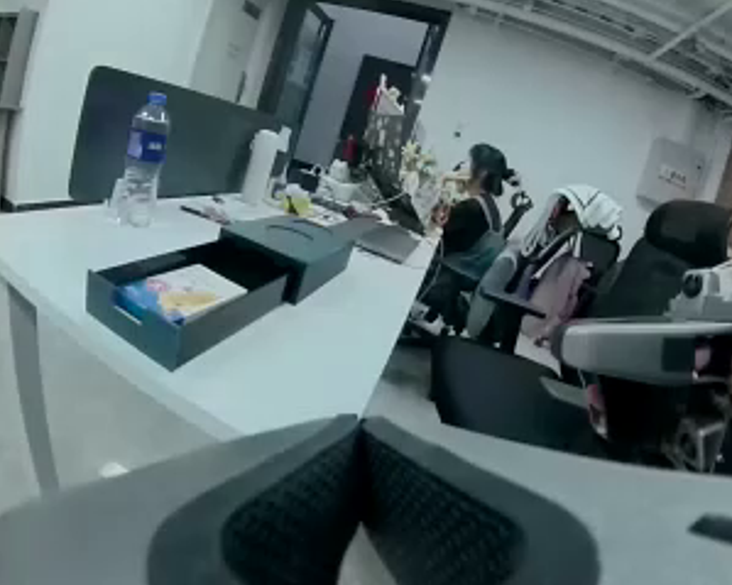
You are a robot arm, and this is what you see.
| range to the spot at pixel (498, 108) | 3.35m |
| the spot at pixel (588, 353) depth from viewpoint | 0.19m |
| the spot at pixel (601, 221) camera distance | 1.40m |
